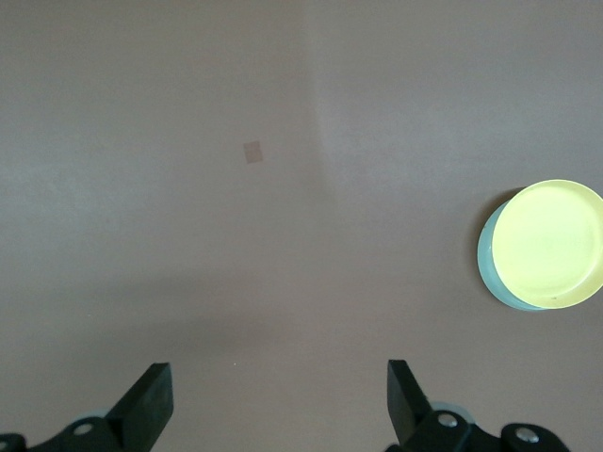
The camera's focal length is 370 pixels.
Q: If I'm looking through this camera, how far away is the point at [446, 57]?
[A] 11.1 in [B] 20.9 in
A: [B] 20.9 in
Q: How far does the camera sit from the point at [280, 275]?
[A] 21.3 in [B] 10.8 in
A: [A] 21.3 in
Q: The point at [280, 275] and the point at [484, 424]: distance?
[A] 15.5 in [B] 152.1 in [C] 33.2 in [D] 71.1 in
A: [A] 15.5 in
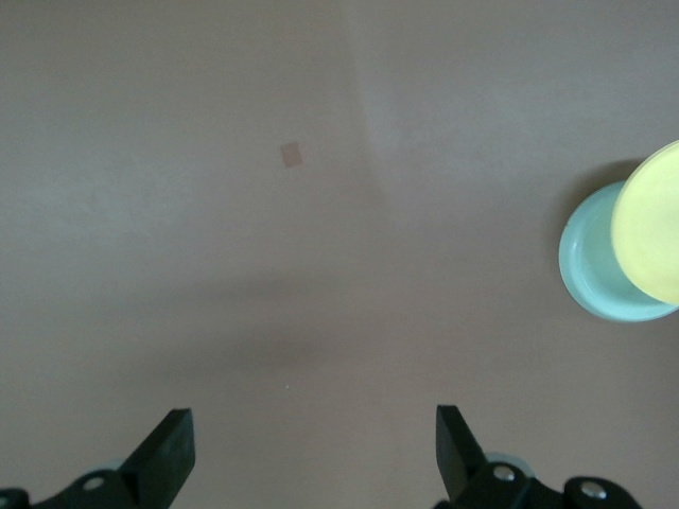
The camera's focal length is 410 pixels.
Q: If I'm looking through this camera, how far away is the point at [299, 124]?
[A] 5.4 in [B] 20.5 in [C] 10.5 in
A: [B] 20.5 in
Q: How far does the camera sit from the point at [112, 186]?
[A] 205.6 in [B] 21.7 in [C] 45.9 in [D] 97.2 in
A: [B] 21.7 in
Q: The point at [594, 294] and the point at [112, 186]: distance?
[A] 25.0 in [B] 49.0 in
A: [A] 25.0 in
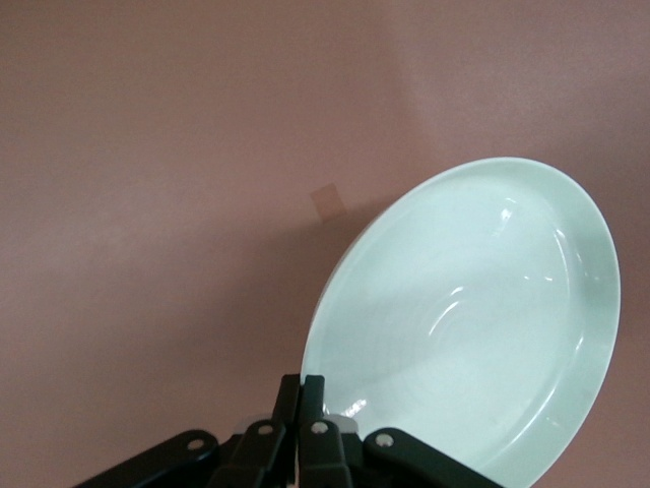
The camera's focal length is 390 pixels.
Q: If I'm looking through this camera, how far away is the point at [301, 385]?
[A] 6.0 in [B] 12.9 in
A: [A] 6.0 in
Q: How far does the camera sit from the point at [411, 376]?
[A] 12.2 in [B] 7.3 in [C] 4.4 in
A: [B] 7.3 in
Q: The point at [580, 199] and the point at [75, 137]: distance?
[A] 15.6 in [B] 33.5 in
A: [A] 15.6 in
